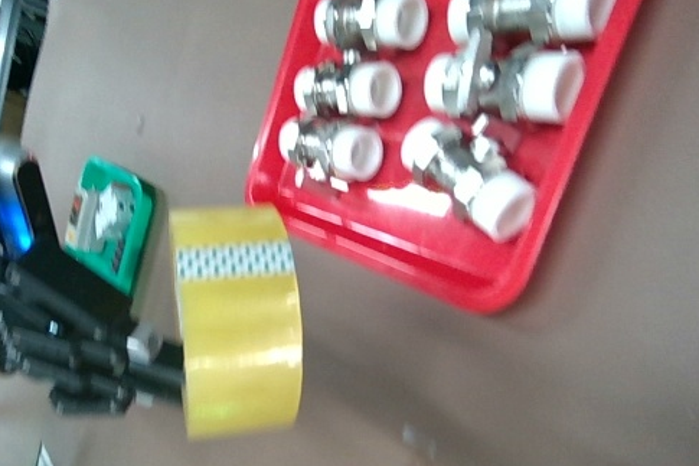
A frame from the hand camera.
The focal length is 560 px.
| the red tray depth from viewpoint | 46.9 centimetres |
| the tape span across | 5.7 centimetres |
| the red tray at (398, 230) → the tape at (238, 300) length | 24.7 centimetres |
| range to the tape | 26.0 centimetres |
